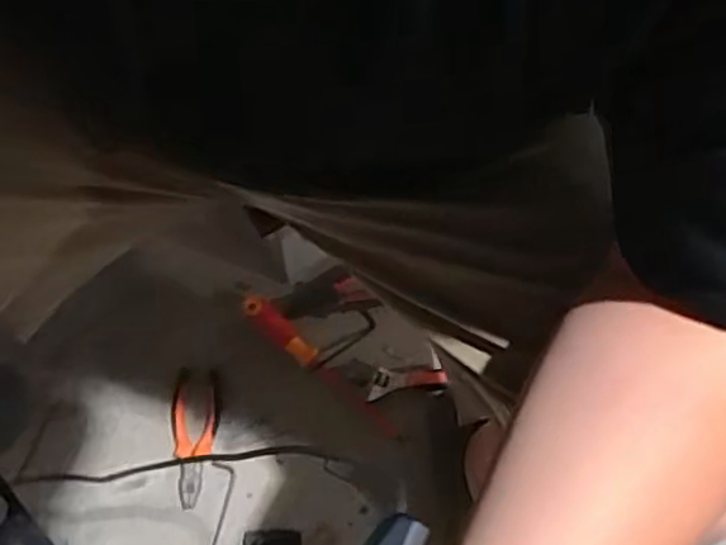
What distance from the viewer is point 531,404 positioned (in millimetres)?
365

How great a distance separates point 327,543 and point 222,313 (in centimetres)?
29.5

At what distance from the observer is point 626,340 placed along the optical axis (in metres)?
0.344

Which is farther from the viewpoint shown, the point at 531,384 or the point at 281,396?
the point at 281,396

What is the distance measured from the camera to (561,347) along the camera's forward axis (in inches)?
14.50

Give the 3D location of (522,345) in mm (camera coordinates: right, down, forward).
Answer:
(90, 41, 439)

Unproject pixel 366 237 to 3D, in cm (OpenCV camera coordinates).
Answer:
(0.3, -2.3, 51.7)

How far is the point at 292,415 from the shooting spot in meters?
0.921

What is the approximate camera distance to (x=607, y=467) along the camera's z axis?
13.17 inches

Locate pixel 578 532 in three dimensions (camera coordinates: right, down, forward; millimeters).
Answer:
(91, 110, 329)

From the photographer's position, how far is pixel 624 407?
1.110 feet

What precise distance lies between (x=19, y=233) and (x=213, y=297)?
0.412 meters

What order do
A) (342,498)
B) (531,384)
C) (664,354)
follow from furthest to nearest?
1. (342,498)
2. (531,384)
3. (664,354)

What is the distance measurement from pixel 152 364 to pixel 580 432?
0.693 metres

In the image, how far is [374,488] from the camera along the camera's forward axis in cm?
89.4

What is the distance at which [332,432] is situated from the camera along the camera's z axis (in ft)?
3.007

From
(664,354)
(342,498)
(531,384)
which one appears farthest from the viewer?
(342,498)

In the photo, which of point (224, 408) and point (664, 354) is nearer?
point (664, 354)

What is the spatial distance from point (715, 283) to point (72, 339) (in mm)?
812

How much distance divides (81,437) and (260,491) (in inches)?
8.65

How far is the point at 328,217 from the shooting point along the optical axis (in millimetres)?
526

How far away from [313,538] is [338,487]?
0.062m

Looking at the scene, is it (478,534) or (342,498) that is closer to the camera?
(478,534)
